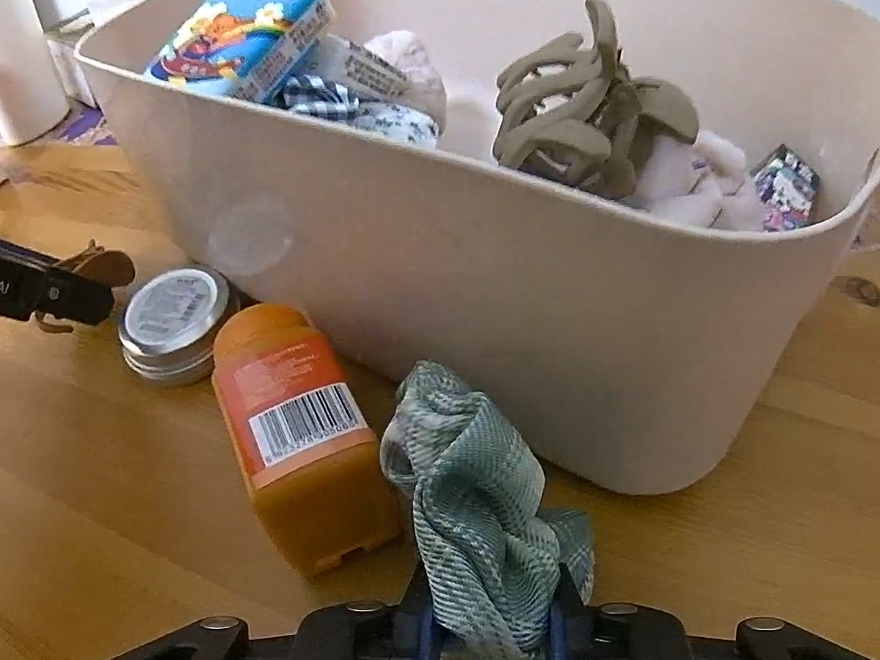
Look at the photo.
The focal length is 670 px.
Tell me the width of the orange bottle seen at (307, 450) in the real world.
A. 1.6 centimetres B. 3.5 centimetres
B
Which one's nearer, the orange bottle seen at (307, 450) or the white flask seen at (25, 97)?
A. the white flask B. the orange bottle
B
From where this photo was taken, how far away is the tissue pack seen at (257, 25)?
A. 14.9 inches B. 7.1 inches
B
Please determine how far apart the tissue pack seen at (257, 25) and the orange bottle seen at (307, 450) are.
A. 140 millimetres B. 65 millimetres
A
